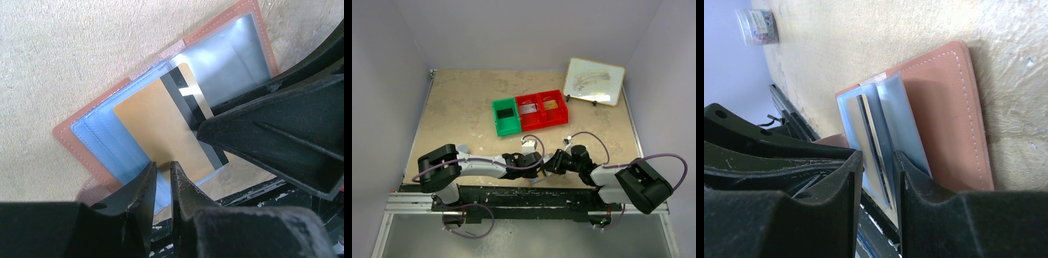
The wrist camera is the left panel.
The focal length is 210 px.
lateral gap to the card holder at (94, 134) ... Left by 0.04 m
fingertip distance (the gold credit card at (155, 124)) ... 0.03 m
